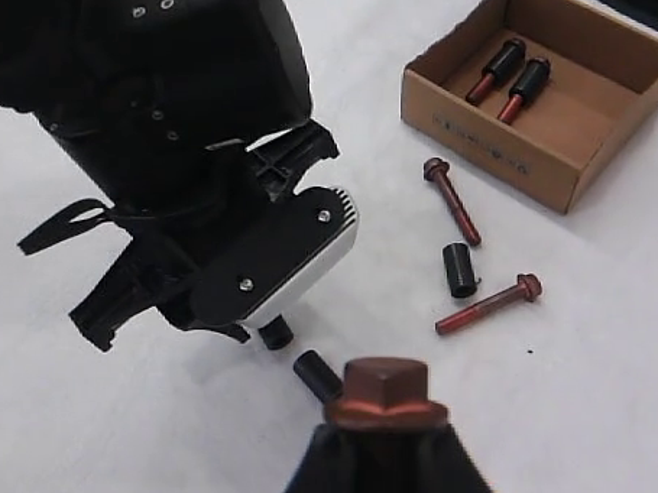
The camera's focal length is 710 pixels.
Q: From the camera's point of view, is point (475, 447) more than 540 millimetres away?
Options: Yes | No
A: No
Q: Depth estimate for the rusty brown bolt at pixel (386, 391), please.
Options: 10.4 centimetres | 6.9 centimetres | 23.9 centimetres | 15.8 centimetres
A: 10.4 centimetres
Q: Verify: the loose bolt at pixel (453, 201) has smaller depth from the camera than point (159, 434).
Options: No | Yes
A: No
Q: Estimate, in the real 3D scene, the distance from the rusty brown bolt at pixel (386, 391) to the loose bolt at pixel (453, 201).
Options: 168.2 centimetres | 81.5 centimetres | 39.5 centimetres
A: 39.5 centimetres
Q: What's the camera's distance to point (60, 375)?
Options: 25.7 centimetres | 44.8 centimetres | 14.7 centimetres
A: 44.8 centimetres
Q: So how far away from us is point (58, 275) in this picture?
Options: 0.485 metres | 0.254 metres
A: 0.485 metres
